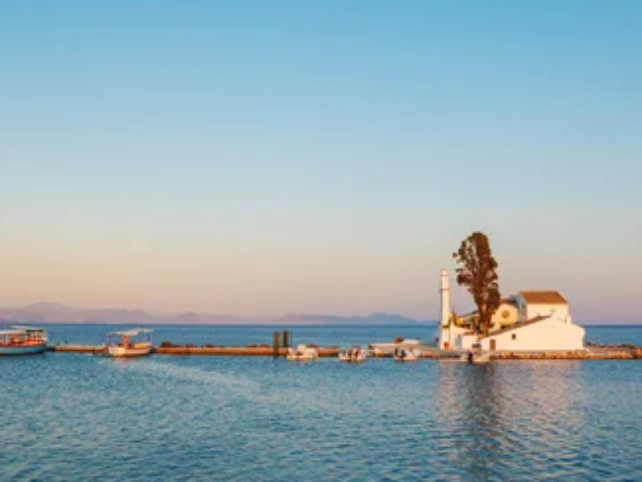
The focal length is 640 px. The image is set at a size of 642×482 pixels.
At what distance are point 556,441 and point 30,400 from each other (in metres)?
51.6

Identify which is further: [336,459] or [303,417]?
[303,417]

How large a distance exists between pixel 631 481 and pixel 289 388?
48.2 metres

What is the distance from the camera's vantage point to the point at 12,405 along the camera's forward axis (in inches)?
2470

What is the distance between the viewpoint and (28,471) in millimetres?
38070

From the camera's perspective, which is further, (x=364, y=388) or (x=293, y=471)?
(x=364, y=388)

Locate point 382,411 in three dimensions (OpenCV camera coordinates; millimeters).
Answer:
(5790, 16423, 61116)

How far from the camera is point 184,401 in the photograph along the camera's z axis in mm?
67273

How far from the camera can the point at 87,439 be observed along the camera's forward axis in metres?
47.3

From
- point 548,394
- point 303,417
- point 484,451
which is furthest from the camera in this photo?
point 548,394

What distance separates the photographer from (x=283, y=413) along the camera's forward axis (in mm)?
60076

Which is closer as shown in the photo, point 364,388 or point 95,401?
point 95,401

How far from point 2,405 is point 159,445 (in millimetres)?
26002

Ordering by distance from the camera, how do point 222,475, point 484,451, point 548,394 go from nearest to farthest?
point 222,475 < point 484,451 < point 548,394

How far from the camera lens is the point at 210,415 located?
5848 centimetres

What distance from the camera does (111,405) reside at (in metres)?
63.7

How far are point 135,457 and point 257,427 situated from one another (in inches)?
511

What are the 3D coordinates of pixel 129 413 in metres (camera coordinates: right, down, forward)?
(-17.69, 16.13, 59.00)

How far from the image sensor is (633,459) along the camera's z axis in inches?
1677

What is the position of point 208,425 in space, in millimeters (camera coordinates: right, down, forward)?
(-9419, 15588, 53515)

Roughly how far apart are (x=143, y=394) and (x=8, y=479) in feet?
123

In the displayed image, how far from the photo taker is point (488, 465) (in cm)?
4085
